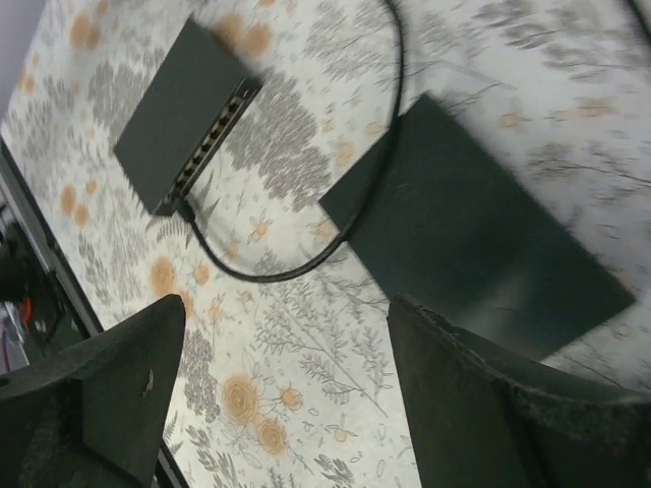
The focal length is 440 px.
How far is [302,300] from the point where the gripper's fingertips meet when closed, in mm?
192

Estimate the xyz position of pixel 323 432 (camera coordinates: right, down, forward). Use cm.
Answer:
(-0.2, 13.9, 32.3)

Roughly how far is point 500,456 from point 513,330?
18.0 cm

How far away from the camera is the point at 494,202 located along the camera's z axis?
24.8cm

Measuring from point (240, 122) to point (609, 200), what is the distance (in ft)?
0.911

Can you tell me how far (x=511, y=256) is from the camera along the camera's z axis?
9.54 inches

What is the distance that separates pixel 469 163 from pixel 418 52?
3.81 inches

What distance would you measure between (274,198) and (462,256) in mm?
164

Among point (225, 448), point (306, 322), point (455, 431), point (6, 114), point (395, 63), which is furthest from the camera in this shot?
point (6, 114)

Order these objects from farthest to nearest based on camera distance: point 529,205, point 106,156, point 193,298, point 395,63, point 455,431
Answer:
1. point 106,156
2. point 193,298
3. point 395,63
4. point 529,205
5. point 455,431

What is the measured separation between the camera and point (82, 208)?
51.4 cm

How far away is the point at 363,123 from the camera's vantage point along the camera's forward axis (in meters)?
0.320

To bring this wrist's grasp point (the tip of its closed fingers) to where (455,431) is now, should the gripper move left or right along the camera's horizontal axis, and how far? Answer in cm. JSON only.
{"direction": "right", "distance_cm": 4.0}

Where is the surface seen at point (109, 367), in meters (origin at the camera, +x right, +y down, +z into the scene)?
(-0.044, 0.025, 0.085)

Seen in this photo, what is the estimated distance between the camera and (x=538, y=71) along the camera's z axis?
263 mm

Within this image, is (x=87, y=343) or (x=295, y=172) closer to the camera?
(x=87, y=343)

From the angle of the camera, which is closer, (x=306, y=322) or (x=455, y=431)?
(x=455, y=431)

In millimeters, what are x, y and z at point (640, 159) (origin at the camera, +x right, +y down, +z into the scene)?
(159, -43, 237)

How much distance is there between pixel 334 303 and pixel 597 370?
0.162 meters

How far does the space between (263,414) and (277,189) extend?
183 mm

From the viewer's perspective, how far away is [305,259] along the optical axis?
0.340 meters

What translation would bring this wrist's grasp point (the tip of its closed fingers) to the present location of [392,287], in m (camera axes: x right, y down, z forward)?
(0.054, 0.007, 0.128)

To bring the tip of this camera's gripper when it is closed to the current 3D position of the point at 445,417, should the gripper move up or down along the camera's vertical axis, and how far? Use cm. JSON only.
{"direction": "down", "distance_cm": 1.8}

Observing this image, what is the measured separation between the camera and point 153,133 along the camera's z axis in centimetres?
40.8

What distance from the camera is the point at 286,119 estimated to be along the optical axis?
0.357 m

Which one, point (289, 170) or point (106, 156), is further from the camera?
point (106, 156)

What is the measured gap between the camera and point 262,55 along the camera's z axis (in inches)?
14.70
